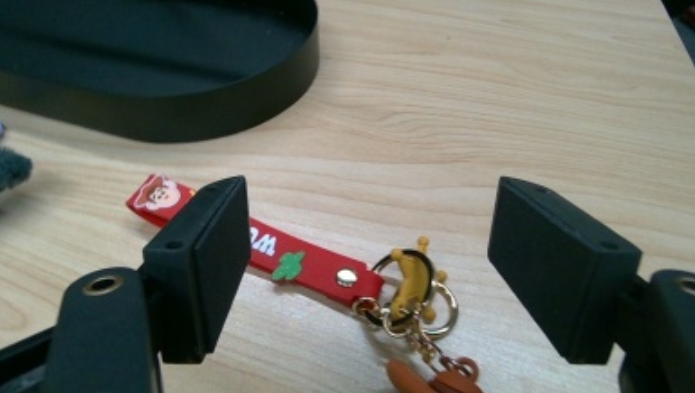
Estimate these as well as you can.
<question>Estimate the camera's range to the red keychain strap at pixel (273,253). (in millimetres) A rough figure will do.</question>
<answer>about 151 millimetres</answer>
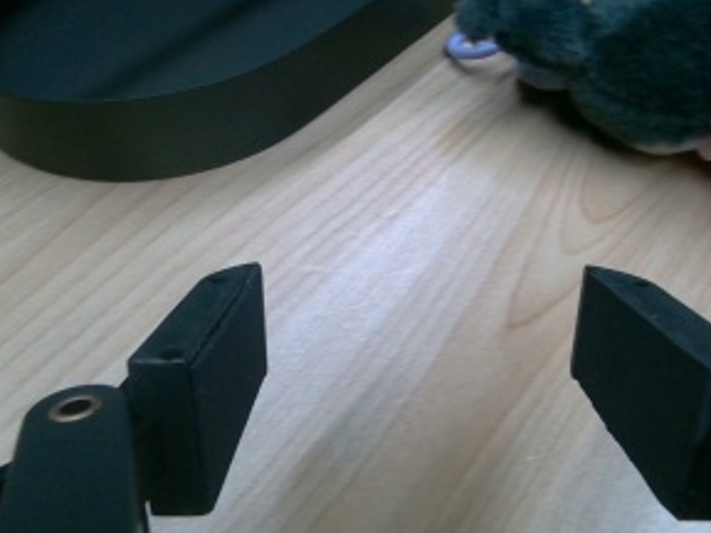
<question>Estimate the camera's range to the toy at pixel (697,77). (in millimetres) A rough figure will do.</question>
<answer>about 141 millimetres</answer>
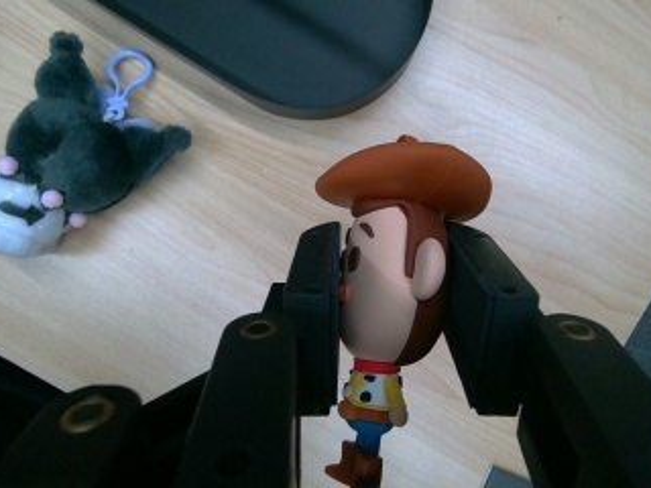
<question>Estimate the camera's range to the cowboy toy at pixel (393,295). (in millimetres) A rough figure will do.</question>
<answer>about 88 millimetres</answer>
